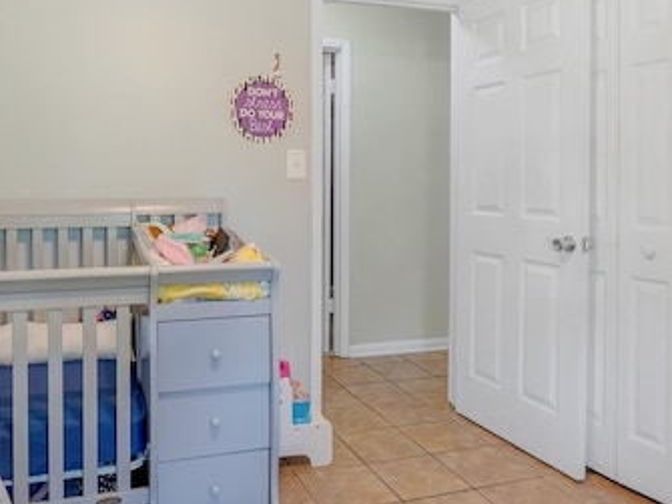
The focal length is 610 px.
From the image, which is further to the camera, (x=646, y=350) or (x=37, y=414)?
(x=646, y=350)

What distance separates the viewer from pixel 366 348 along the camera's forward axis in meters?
3.96

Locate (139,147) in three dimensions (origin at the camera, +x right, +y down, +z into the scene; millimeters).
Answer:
(-833, -442, 2461)

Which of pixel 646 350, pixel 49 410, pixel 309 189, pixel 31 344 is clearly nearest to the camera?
pixel 49 410

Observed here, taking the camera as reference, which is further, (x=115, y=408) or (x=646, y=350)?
(x=646, y=350)

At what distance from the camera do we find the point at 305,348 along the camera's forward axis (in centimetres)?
280

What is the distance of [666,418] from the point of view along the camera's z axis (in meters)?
2.26

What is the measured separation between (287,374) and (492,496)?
0.87 metres

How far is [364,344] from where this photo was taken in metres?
3.95

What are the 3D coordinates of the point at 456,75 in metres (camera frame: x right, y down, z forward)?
(0.58, -0.87, 2.98)

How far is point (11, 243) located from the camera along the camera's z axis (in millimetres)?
2256

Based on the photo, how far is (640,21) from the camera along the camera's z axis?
220 centimetres

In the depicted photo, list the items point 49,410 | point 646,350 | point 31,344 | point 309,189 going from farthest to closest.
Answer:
1. point 309,189
2. point 646,350
3. point 31,344
4. point 49,410

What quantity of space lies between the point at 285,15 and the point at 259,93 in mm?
378

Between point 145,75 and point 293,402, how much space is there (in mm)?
1478

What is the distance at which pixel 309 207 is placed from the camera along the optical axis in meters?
2.77

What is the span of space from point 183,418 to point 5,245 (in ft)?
3.59

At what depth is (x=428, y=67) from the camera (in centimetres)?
386

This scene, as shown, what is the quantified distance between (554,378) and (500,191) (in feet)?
2.59

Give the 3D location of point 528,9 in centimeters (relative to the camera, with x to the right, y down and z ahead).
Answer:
(79, -101, 252)

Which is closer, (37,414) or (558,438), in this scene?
(37,414)

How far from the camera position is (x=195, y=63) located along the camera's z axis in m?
2.51

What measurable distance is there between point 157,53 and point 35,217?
2.77 feet
